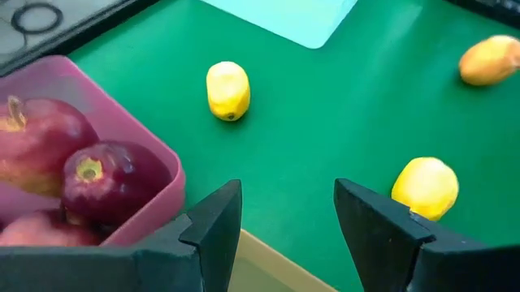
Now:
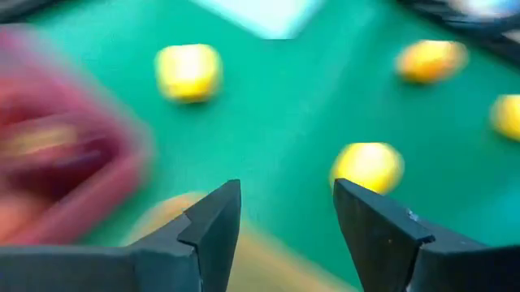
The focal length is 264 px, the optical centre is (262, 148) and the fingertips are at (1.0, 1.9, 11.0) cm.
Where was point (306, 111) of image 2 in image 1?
[350, 124]
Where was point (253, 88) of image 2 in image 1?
[293, 101]
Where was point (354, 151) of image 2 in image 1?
[408, 169]
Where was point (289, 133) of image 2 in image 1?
[332, 149]
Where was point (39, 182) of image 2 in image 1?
[91, 214]
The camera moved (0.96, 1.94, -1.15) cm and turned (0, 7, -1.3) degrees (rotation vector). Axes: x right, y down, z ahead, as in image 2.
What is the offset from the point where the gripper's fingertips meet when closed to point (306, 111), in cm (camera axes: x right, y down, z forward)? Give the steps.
Same point in image 1: (350, 124)
Lens distortion: small
Without the rotation = (350, 124) rotated by (0, -7, 1.3) degrees = (316, 126)
Disparity in y = 126 − 111 = 15 px
Pixels from centre = 126 − 148 = -22 px
Depth = (focal length × move down − pixels from centre × move ahead) ÷ disparity = (264 × 1.94 − (-22) × (-1.15)) ÷ 15 = (512.16 − 25.3) ÷ 15 = 486.86 ÷ 15 = 32.5 cm
Right of the camera = (x − centre x) × depth ÷ focal length = (306 − 262) × 32.5 ÷ 264 = 5.4 cm
Down from the camera = (y − centre y) × depth ÷ focal length = (111 − 148) × 32.5 ÷ 264 = -4.6 cm
From the fingertips = (right, down, depth) − fingertips = (5.4, -4.6, 32.5) − (1.0, 1.9, 11.0) = (4.4, -6.5, 21.5) cm
Is that point where the fingertips would close? no
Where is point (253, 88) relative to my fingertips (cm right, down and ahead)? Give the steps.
Same point in image 1: (293, 101)
Lens distortion: small
Without the rotation = (293, 101) rotated by (0, -7, 1.3) degrees = (262, 102)
Disparity in y = 102 − 88 = 14 px
Pixels from centre = 102 − 148 = -46 px
Depth = (focal length × move down − pixels from centre × move ahead) ÷ disparity = (264 × 1.94 − (-46) × (-1.15)) ÷ 14 = (512.16 − 52.9) ÷ 14 = 459.26 ÷ 14 = 32.8 cm
Right of the camera = (x − centre x) × depth ÷ focal length = (253 − 262) × 32.8 ÷ 264 = -1.1 cm
Down from the camera = (y − centre y) × depth ÷ focal length = (88 − 148) × 32.8 ÷ 264 = -7.5 cm
From the fingertips = (right, down, depth) − fingertips = (-1.1, -7.5, 32.8) − (1.0, 1.9, 11.0) = (-2.1, -9.4, 21.8) cm
Is that point where the fingertips would close? no
